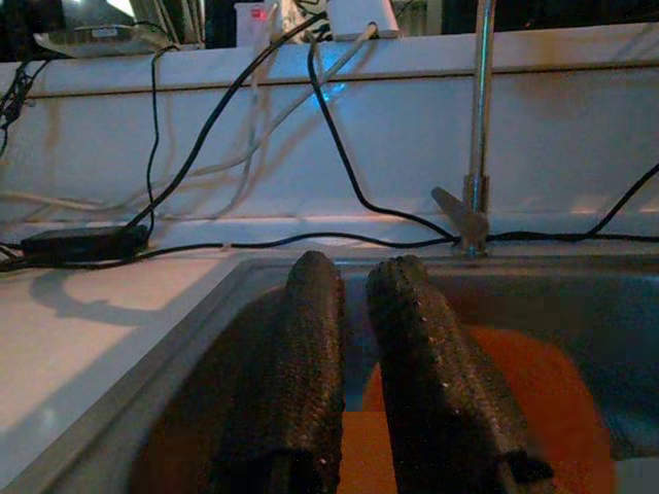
depth from camera for point (13, 44)
Give it in mm.
Point (13, 44) sits about 527 mm away.
depth from camera for point (149, 169)
Give it in mm.
Point (149, 169) sits about 512 mm away.
depth from camera for point (286, 76)
Give it in mm.
Point (286, 76) sits about 468 mm away.
depth from camera for point (62, 215)
Give it in mm.
Point (62, 215) sits about 547 mm away.
depth from camera for point (242, 274)
Give it in mm.
Point (242, 274) sits about 439 mm away.
depth from camera for point (41, 68)
Give it in mm.
Point (41, 68) sits about 484 mm away.
Tell me the distance from the viewpoint to point (43, 139). Give it in mm.
I'd estimate 526 mm.
Between point (149, 169) and point (41, 68), how far is it, in mm?
Around 167 mm, point to point.
